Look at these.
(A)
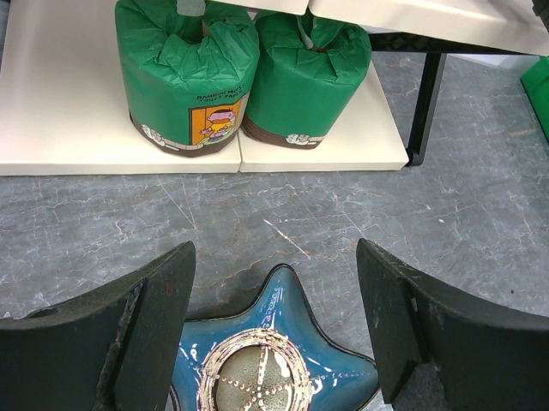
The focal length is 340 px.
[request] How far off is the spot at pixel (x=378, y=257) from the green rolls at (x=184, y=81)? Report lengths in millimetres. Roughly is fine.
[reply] 202 millimetres
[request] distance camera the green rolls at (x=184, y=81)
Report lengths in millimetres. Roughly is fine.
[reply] 250 millimetres
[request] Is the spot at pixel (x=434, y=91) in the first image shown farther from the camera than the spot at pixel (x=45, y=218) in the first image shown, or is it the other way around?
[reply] the spot at pixel (x=434, y=91) in the first image shown
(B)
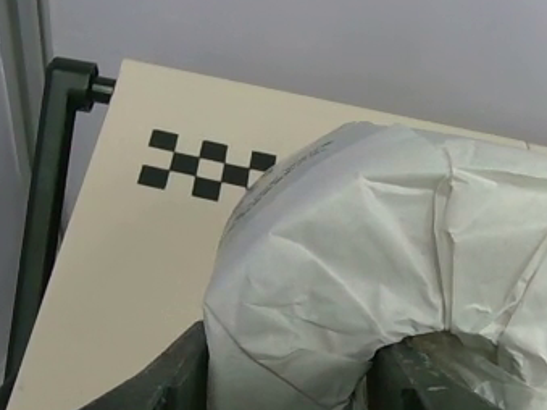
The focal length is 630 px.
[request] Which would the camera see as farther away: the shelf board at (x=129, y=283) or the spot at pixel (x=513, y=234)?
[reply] the shelf board at (x=129, y=283)
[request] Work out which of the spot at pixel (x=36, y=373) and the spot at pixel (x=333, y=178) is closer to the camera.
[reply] the spot at pixel (x=333, y=178)
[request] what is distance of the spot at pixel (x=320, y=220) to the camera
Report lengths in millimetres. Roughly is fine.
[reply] 113 millimetres
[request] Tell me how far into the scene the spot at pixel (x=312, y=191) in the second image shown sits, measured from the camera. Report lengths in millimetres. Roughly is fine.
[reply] 117 millimetres
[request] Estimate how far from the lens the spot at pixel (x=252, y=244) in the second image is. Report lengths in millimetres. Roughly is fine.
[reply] 115 millimetres
